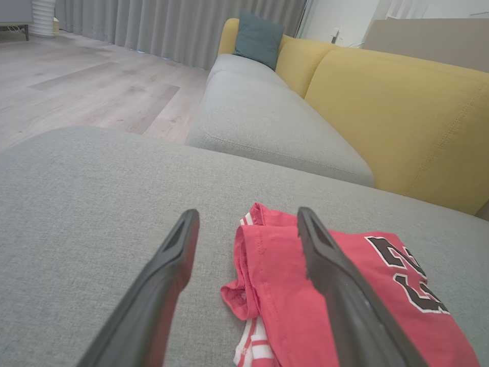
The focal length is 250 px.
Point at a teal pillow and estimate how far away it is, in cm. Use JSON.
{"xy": [259, 32], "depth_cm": 240.6}
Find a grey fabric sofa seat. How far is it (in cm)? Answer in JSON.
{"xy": [46, 226], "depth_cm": 22.7}
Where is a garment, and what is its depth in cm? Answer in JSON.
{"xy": [272, 293], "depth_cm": 20.8}
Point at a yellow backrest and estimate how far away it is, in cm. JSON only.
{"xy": [437, 121], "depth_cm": 62.6}
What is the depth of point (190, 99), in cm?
200.3
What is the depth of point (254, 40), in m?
2.411
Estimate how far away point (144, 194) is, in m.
0.298
